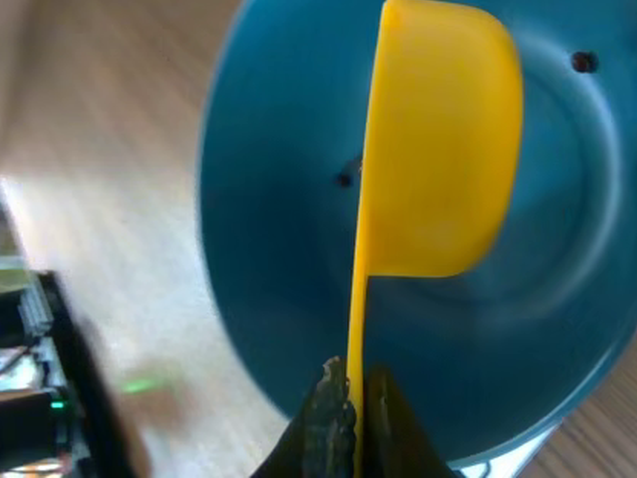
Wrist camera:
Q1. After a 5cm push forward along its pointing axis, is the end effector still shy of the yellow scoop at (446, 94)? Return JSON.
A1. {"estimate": false}

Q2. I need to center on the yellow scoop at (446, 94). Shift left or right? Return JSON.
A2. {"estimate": "right"}

